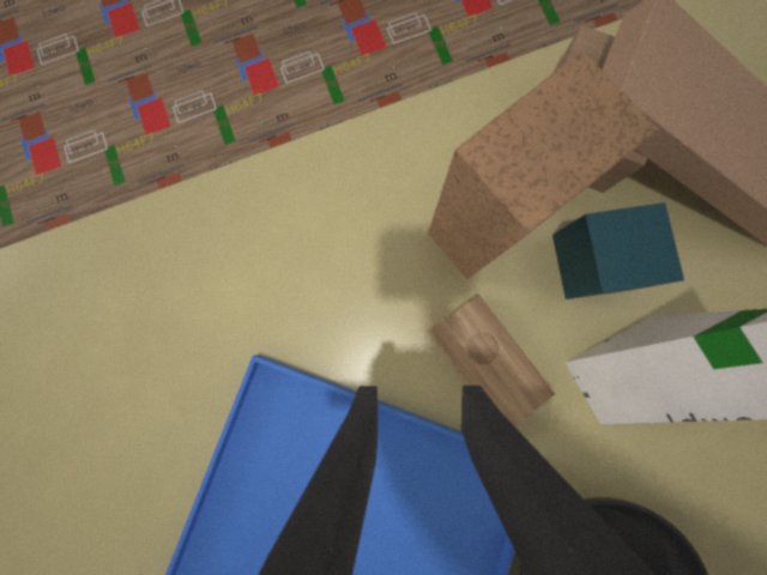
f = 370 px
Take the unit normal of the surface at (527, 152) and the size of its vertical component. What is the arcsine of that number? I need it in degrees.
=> 90
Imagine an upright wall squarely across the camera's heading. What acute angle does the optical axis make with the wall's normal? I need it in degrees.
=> 83
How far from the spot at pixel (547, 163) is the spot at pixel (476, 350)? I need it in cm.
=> 13
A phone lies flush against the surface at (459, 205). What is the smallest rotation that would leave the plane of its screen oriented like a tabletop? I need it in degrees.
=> 90
